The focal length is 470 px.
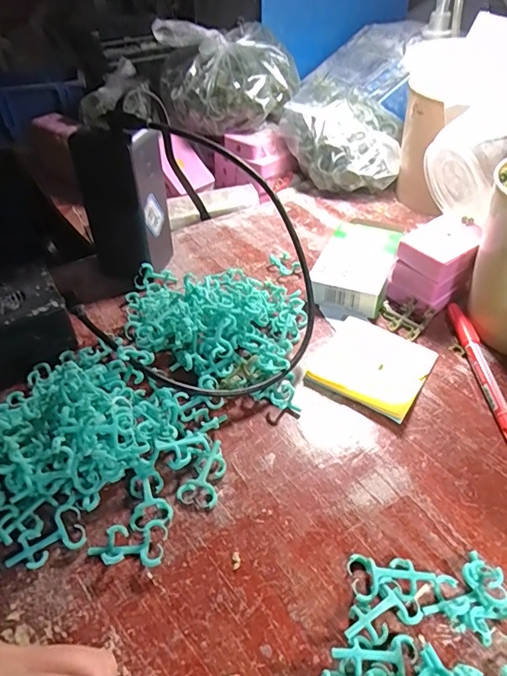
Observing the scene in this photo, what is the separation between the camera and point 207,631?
0.748 ft

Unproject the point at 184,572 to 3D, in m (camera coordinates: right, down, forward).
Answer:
(-0.036, 0.123, 0.248)

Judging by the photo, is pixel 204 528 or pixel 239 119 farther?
pixel 239 119

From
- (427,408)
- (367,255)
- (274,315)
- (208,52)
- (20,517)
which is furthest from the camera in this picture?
(208,52)

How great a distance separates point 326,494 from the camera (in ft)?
0.92

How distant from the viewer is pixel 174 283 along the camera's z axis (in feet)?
1.41

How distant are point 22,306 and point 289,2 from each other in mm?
527

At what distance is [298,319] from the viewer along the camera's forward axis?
15.28 inches

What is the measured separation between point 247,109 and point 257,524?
44.5 centimetres

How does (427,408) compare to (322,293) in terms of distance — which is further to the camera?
(322,293)

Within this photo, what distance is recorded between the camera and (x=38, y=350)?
34.2 cm

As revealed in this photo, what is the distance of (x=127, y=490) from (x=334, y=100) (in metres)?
0.45

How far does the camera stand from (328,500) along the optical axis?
277 millimetres

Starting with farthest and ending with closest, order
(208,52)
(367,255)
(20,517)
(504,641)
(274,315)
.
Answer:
(208,52) > (367,255) > (274,315) > (20,517) > (504,641)

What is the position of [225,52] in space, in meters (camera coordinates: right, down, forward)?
(-0.031, -0.316, 0.527)

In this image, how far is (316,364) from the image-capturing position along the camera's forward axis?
354 millimetres

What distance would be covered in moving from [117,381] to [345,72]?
1.757 feet

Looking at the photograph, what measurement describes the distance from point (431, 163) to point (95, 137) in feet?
0.92

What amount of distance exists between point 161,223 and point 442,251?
232mm

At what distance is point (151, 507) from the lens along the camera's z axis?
0.27m

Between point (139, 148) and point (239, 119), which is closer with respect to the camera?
point (139, 148)

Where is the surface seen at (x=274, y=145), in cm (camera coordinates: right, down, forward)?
(2.4, -22.3, 55.2)

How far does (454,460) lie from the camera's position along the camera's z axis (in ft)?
0.97
